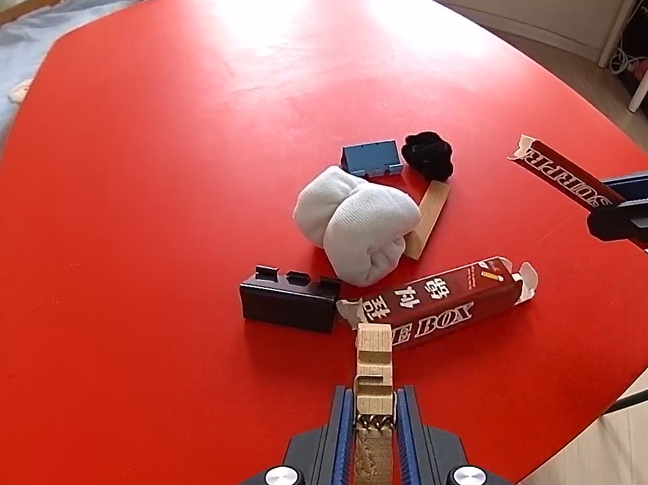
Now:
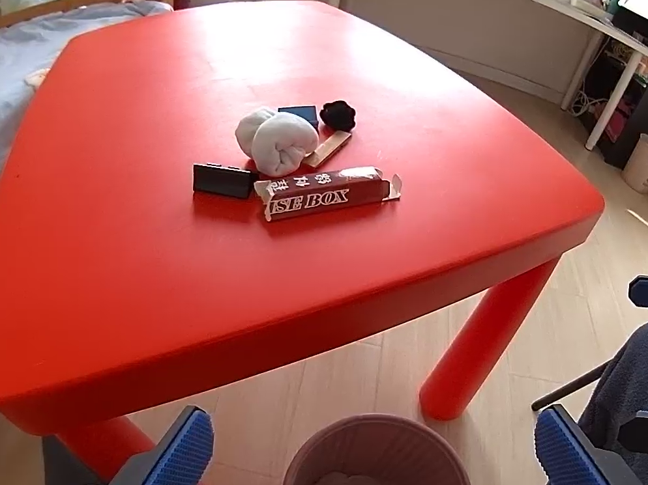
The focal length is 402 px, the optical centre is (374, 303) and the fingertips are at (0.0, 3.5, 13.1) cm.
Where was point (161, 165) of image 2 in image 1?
[188, 254]
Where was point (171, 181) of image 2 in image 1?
[210, 286]
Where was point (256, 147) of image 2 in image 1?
[335, 246]
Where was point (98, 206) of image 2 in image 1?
[113, 334]
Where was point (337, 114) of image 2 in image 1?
[429, 155]
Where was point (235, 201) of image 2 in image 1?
[311, 336]
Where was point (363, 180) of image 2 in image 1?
[492, 286]
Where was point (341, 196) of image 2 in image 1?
[463, 313]
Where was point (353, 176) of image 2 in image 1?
[477, 279]
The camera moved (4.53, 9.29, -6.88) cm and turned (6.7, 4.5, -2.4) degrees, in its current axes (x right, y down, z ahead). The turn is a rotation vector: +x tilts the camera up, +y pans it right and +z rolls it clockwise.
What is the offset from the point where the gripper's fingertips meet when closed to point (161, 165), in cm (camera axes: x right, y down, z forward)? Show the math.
Match in image 1: (188, 254)
Lens distortion: too large to triangulate
Estimated depth ~ 24.6 cm
Right of the camera ~ -15.3 cm
Down from the camera ~ -9.8 cm
From the fingertips = (right, down, depth) - fingertips = (-15.3, -9.8, 24.6) - (0.0, 3.5, 13.1) = (-15.3, -13.3, 11.5) cm
If I closed now, would that point be between the fingertips? no
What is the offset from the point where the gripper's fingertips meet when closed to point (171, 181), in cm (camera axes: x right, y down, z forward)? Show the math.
Match in image 1: (210, 286)
Lens distortion: too large to triangulate
Estimated depth ~ 23.7 cm
Right of the camera ~ -13.7 cm
Down from the camera ~ -8.2 cm
From the fingertips = (right, down, depth) - fingertips = (-13.7, -8.2, 23.7) - (0.0, 3.5, 13.1) = (-13.7, -11.7, 10.6) cm
If I closed now, would that point be between the fingertips? no
